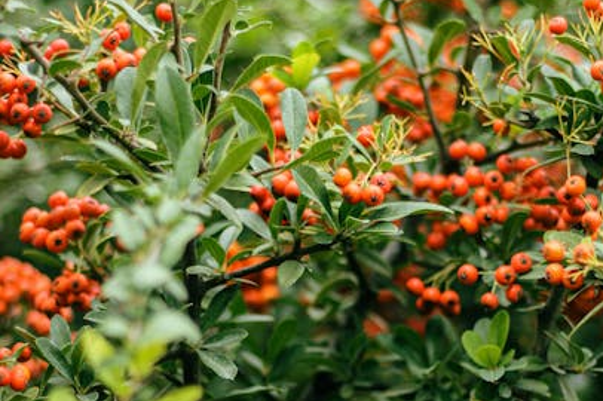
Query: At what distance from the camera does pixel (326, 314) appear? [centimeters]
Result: About 69.1 cm from the camera.
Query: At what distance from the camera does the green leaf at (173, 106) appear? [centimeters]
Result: About 50.0 cm from the camera.
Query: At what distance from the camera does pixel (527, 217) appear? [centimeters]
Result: About 62.8 cm from the camera.
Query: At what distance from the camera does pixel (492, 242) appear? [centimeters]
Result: About 63.0 cm from the camera.
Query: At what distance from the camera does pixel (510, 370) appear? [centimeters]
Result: About 58.5 cm from the camera.
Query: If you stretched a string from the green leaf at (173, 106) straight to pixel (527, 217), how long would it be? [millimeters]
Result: About 186 mm, straight-line.
